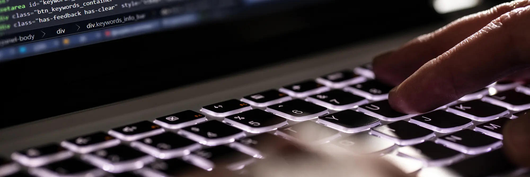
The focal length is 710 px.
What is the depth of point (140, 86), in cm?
23.2
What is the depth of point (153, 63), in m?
0.24
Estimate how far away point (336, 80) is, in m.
0.24
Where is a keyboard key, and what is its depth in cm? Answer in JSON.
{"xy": [118, 159], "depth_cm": 18.1}
